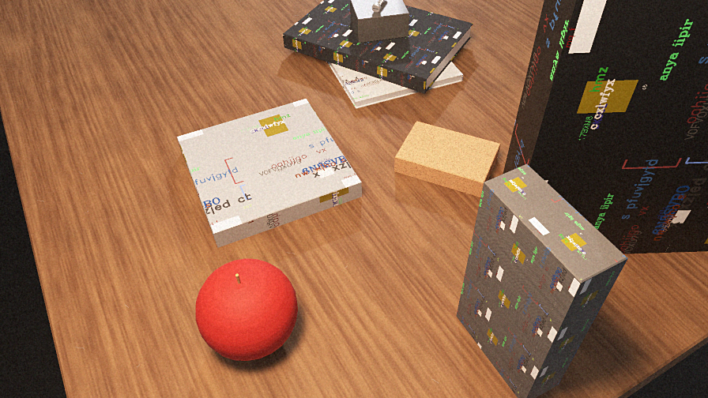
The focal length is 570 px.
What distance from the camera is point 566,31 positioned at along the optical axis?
37.0cm

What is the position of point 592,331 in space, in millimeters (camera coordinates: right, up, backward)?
(206, -115, -494)

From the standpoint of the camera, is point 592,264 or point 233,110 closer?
point 592,264

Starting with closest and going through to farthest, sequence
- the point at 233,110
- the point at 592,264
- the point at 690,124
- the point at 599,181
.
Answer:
the point at 592,264
the point at 690,124
the point at 599,181
the point at 233,110

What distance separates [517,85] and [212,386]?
0.52 meters

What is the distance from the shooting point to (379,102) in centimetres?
71.6

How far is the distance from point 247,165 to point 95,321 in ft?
0.69

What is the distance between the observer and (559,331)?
367mm

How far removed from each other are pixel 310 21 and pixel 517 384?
554mm

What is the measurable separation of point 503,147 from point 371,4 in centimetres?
26.4

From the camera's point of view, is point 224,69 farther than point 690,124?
Yes

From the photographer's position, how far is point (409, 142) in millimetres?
630

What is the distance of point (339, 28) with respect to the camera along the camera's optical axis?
777 mm

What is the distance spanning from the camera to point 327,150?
624 millimetres

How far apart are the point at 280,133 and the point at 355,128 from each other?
0.10 m

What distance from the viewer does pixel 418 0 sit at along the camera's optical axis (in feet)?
2.91

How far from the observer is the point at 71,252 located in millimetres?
567

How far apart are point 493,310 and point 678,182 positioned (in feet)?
0.64

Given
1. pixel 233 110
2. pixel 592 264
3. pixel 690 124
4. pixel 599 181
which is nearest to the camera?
pixel 592 264

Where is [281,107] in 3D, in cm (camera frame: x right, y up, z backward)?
(-8.6, 10.9, -67.7)

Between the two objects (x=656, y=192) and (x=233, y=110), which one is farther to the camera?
(x=233, y=110)

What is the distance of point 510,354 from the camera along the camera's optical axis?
0.44 m

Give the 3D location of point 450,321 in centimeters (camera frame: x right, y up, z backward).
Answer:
(8.5, -10.9, -50.4)
